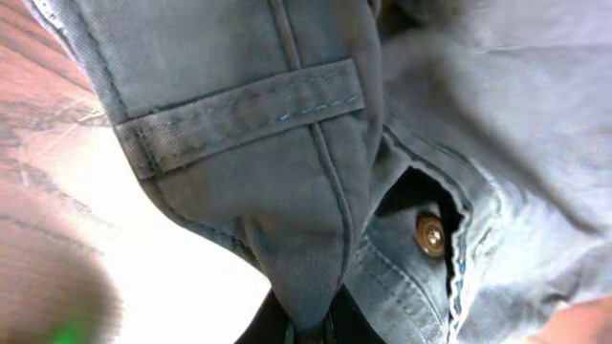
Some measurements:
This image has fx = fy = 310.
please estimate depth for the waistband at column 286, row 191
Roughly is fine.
9 cm.
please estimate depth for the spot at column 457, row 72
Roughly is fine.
19 cm.
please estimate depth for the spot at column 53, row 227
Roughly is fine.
17 cm.
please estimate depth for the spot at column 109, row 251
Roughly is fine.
18 cm.
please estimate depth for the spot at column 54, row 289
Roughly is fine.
18 cm.
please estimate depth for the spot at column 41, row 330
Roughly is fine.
18 cm.
